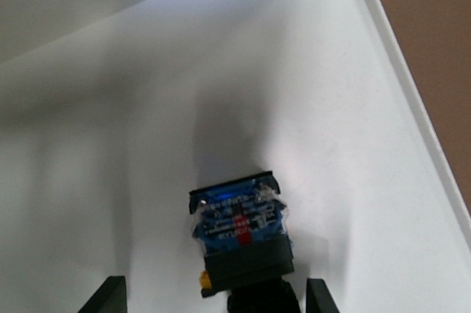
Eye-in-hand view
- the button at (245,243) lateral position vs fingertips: right by 0.5 in
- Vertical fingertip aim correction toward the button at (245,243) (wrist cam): up
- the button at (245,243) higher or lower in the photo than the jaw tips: higher
